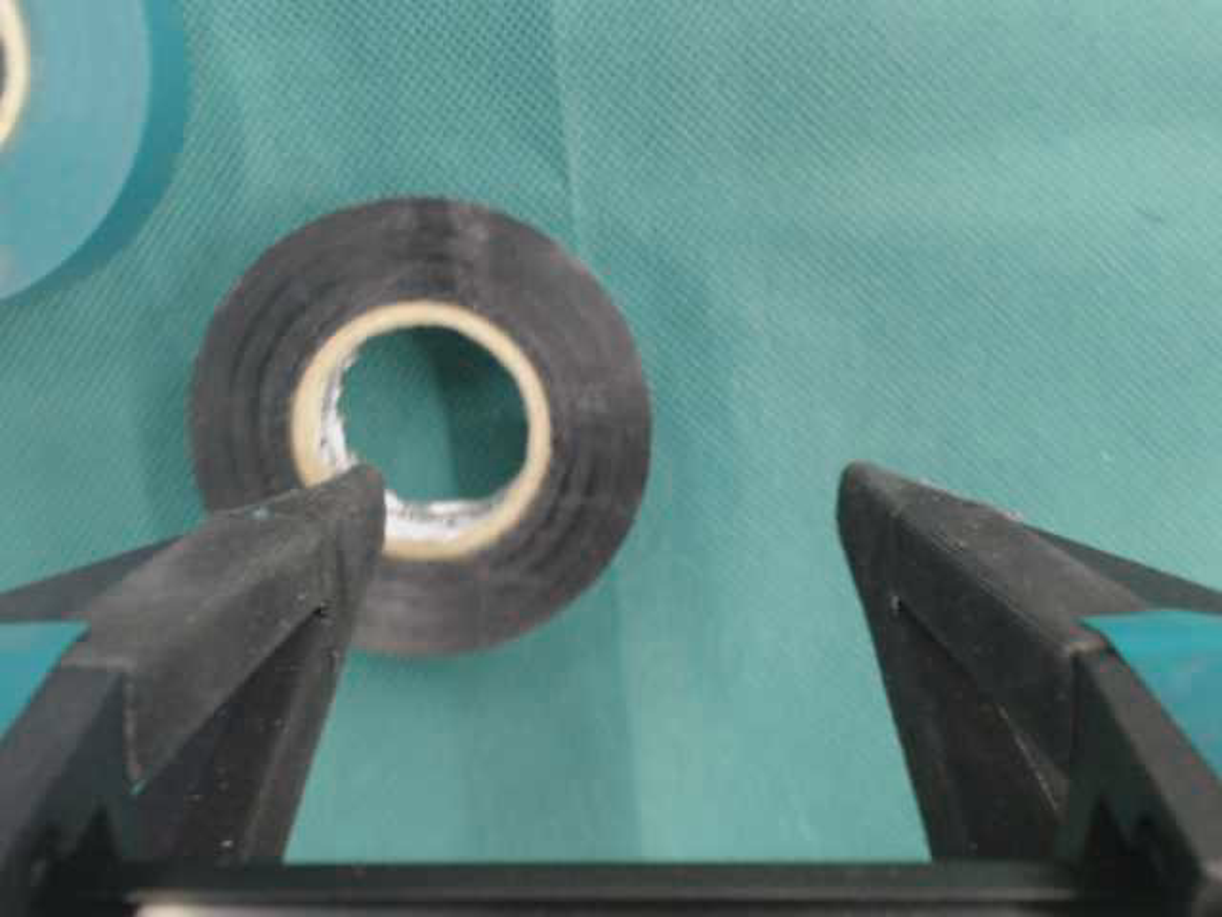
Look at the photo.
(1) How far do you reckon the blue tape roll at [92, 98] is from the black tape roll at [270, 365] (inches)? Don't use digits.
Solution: two inches
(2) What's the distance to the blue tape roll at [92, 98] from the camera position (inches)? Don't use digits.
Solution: seven inches
